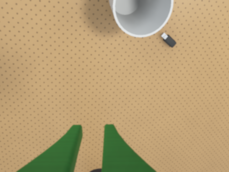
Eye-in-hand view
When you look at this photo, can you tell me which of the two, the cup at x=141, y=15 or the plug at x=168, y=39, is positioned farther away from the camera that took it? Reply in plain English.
Of the cup at x=141, y=15 and the plug at x=168, y=39, the one with the larger depth is the plug.
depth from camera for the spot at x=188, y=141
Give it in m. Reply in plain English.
Relative to the camera, the spot at x=188, y=141 sits at a depth of 0.589 m.
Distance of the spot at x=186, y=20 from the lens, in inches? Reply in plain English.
The estimated depth of the spot at x=186, y=20 from the camera is 17.0 in.
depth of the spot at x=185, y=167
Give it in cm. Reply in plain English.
The range from the camera to the spot at x=185, y=167 is 63.7 cm.
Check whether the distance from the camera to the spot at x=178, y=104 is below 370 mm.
Nope.
